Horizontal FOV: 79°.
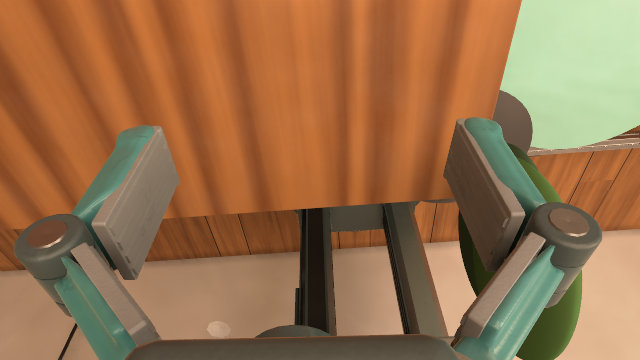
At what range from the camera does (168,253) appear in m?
1.68

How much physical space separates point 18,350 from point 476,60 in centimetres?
184.2

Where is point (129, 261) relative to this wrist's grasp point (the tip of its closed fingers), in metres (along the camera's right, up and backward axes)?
(-0.048, -0.033, 0.030)

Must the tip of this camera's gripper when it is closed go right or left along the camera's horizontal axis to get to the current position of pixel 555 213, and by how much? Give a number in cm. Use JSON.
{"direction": "right", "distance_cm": 5.9}

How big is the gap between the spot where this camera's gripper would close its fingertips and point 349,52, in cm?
18.4

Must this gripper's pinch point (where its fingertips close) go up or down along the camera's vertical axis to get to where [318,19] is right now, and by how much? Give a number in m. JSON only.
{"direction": "up", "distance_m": 0.105}

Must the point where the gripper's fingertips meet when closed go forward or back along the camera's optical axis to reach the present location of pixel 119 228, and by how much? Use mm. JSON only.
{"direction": "back", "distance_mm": 36}

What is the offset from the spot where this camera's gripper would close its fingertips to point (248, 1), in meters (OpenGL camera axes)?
(-0.046, 0.114, -0.134)

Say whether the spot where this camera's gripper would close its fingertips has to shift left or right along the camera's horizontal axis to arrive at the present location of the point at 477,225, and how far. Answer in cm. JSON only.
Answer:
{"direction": "right", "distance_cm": 4.9}

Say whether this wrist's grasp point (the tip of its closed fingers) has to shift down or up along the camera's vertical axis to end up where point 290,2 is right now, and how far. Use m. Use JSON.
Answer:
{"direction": "up", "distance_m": 0.113}

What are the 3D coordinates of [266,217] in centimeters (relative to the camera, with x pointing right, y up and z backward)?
(-21.3, -14.9, -154.5)

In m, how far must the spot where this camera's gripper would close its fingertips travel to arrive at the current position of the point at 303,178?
0.24

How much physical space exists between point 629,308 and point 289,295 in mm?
1231

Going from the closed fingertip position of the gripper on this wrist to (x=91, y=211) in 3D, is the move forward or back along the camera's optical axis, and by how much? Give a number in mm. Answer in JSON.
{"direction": "back", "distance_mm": 36}

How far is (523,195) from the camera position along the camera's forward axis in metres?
0.10

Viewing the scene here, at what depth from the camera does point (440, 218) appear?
156.9 cm

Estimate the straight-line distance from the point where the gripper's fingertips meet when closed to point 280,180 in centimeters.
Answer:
24.7

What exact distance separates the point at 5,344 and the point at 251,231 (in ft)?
3.30

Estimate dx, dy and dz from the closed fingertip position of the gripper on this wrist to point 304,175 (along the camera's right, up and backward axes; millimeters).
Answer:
(-12, -6, -241)

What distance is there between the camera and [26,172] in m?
0.37
